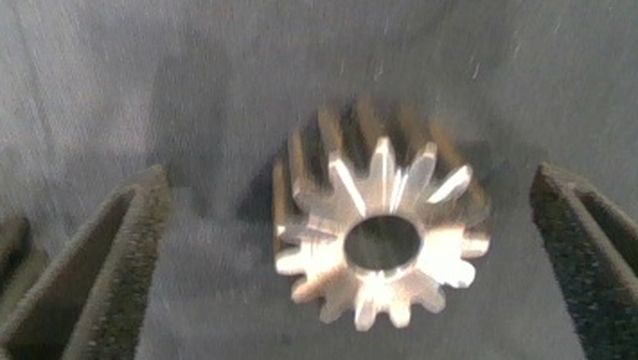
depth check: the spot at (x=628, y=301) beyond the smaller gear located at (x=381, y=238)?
nope
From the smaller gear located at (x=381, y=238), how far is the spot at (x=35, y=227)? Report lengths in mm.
I'd say 80 millimetres.
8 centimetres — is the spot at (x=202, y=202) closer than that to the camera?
nope
